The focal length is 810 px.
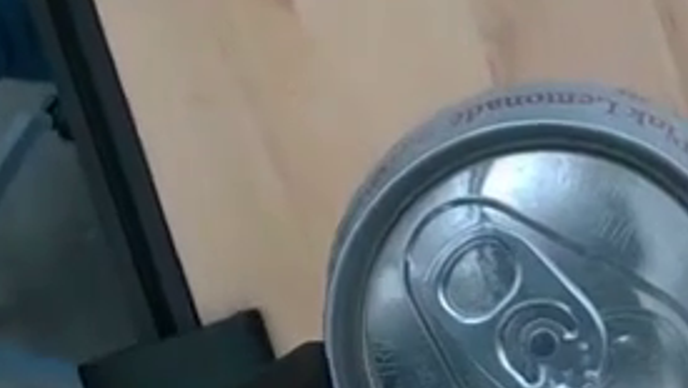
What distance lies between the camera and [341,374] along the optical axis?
0.104 meters

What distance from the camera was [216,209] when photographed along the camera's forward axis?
0.785 feet

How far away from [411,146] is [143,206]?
15.9cm

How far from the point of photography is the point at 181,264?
24.5 centimetres

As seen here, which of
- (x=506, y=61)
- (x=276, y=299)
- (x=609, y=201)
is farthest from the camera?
(x=276, y=299)

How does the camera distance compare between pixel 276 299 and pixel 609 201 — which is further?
pixel 276 299

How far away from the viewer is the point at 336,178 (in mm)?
227

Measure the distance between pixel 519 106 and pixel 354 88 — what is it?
0.429 feet

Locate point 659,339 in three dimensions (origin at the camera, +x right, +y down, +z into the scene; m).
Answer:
(0.037, 0.017, 0.092)

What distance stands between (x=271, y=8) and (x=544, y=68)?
3.01 inches

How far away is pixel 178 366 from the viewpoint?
233 mm

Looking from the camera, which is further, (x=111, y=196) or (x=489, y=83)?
(x=111, y=196)

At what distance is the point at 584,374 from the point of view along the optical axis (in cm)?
9.4

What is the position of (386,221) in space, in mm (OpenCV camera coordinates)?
(6, 3, 100)

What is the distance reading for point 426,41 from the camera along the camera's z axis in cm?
21.7

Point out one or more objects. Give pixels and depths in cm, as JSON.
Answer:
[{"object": "upright can", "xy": [551, 334], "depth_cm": 9.5}]

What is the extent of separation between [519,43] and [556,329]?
129 millimetres

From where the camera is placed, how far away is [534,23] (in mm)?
208
